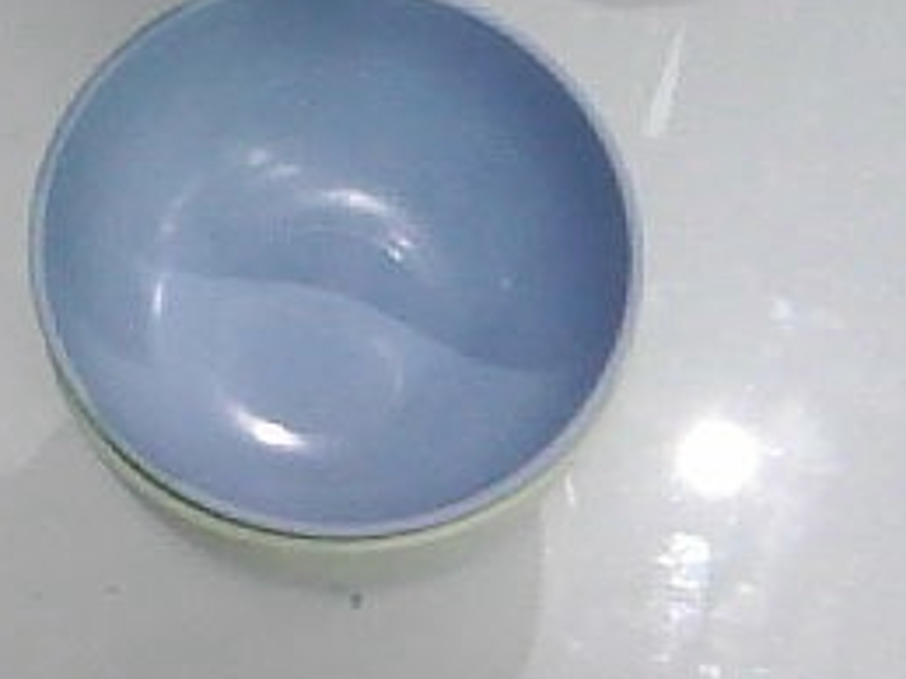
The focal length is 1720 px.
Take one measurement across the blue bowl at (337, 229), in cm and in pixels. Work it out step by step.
True span ≈ 13.3 cm
Opposite edges: (33, 255), (634, 255)
Span in pixels = 634 - 33 = 601 px
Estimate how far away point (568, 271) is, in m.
0.405
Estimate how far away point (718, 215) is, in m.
0.475
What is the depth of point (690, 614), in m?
0.414
